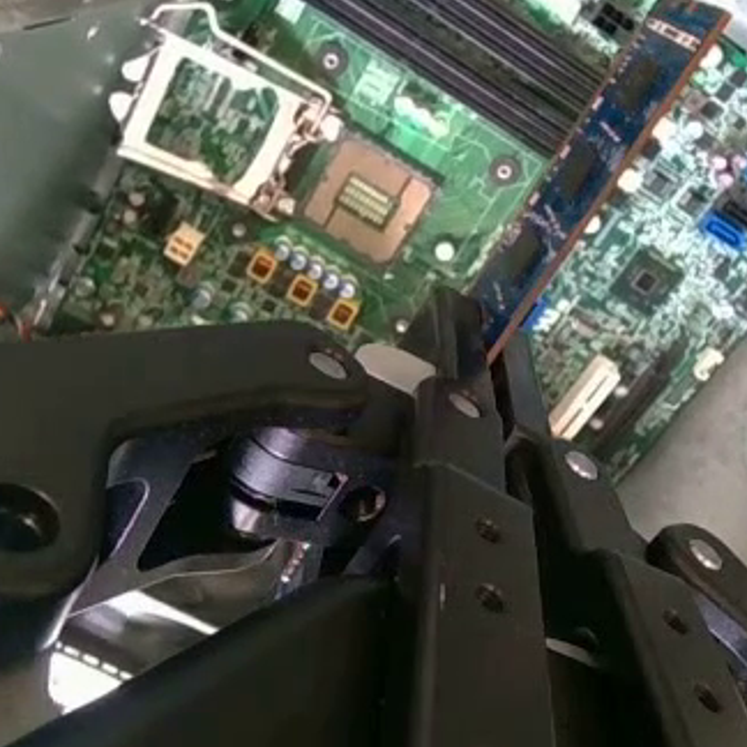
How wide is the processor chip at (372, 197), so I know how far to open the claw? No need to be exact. The estimated width of the processor chip at (372, 197) is 39 millimetres.
